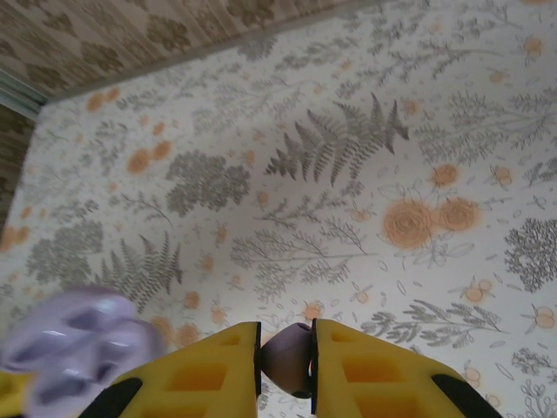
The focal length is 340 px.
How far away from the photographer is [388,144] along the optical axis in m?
0.34

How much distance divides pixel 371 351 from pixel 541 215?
0.28 meters

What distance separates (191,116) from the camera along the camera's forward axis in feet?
1.52

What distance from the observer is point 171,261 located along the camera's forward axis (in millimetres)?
401

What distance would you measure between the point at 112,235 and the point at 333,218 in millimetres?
302

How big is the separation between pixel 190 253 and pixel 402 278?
233 mm

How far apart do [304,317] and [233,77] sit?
32.1cm

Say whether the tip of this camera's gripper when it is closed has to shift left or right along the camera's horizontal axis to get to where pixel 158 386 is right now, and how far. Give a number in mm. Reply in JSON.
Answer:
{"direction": "left", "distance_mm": 23}

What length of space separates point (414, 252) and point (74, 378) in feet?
0.86

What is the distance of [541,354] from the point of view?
9.60 inches

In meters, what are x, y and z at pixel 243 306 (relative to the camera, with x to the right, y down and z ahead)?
(-0.039, 0.100, 0.348)

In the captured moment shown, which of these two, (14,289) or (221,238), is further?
(14,289)

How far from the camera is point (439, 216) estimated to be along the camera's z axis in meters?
0.30

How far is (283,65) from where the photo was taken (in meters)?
0.43

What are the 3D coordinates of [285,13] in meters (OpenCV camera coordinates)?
(0.007, -0.268, 0.464)

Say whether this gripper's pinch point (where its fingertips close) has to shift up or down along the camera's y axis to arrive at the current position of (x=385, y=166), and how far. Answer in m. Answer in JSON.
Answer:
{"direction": "up", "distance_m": 0.077}

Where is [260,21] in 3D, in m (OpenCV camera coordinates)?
(-0.029, -0.265, 0.478)

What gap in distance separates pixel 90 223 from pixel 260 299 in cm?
29.1

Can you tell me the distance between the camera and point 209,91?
465 mm

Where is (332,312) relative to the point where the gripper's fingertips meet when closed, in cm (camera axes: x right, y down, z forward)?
(4.6, 5.9, 21.8)

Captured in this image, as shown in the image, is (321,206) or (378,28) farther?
(378,28)

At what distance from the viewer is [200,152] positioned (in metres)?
0.44

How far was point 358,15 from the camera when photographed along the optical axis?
1.331ft

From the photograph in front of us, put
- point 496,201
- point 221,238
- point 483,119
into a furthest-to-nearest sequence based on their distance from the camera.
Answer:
point 221,238 → point 483,119 → point 496,201

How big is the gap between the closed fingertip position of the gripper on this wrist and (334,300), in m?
0.23

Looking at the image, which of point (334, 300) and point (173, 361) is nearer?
point (173, 361)

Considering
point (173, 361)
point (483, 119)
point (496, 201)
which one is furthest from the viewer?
point (483, 119)
